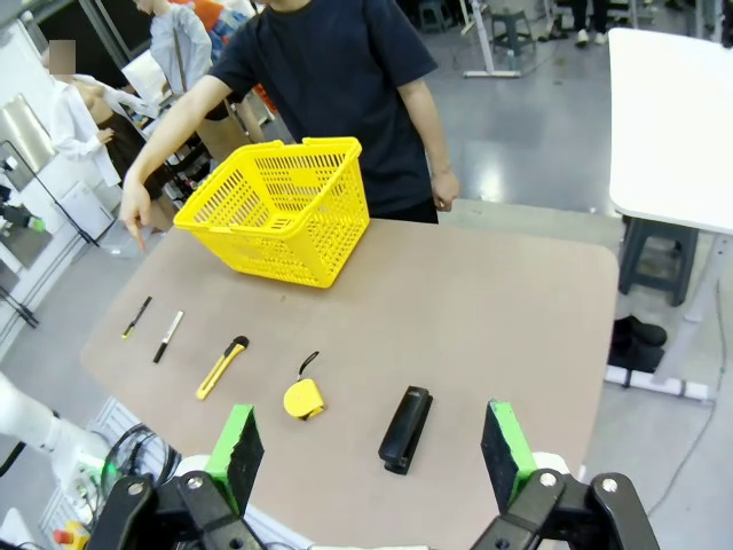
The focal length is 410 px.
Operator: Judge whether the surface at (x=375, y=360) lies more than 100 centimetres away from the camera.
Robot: Nope
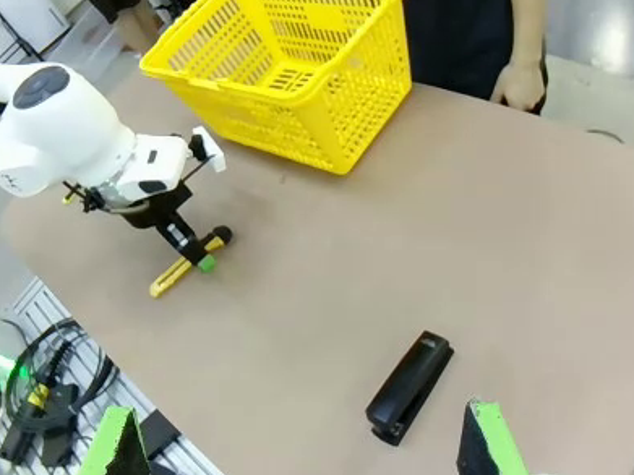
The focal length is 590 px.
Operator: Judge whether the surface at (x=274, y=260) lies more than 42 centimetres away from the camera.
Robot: Yep
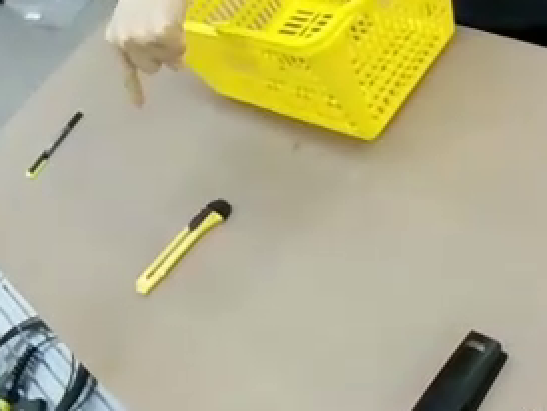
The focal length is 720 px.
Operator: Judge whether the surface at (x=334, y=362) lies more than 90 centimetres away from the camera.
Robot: Nope
